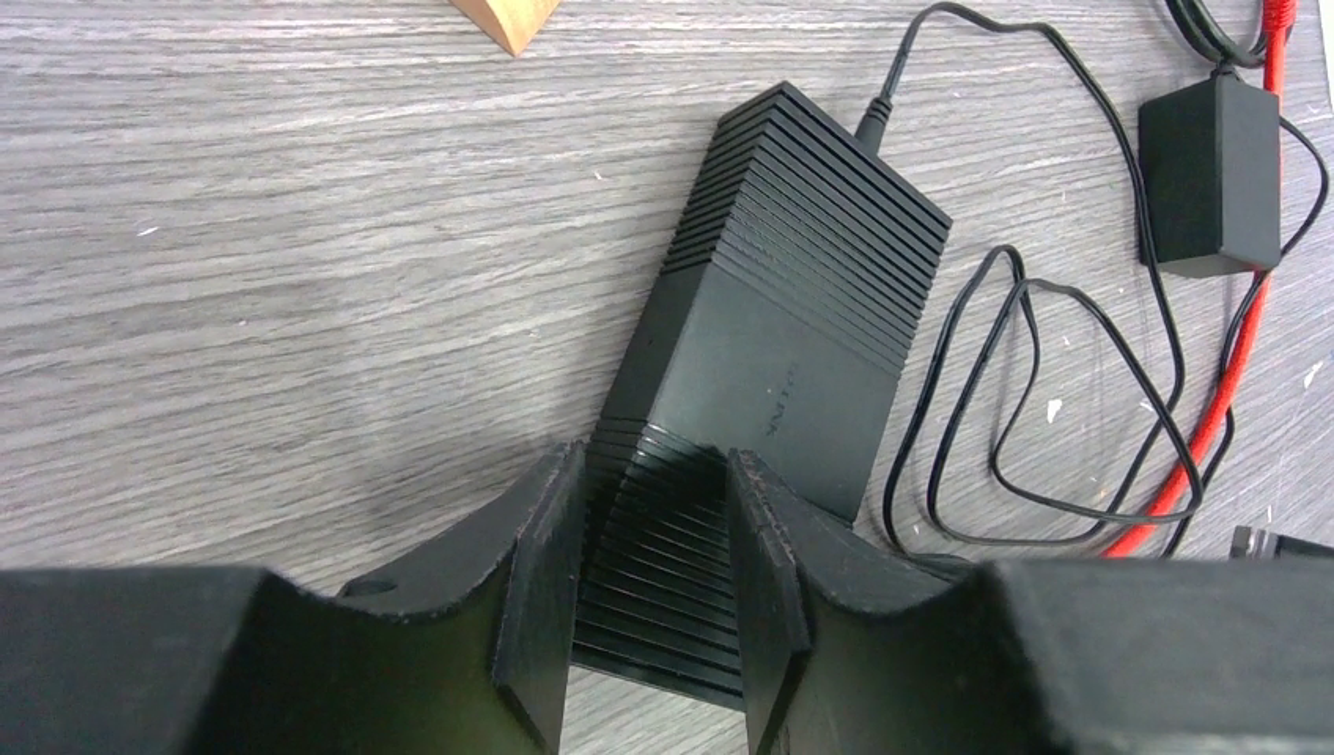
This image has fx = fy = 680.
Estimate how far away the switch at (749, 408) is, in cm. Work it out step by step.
True size ≈ 13.4 cm
Endpoints: (641, 680), (855, 145)
Apparent size = sqrt((855 - 641)^2 + (680 - 145)^2) = 576 px
Depth = focal length * true size / apparent size = 680 * 13.4 / 576 = 15.8 cm
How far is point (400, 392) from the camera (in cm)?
14.3
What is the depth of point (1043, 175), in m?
0.253
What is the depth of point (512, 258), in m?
0.155
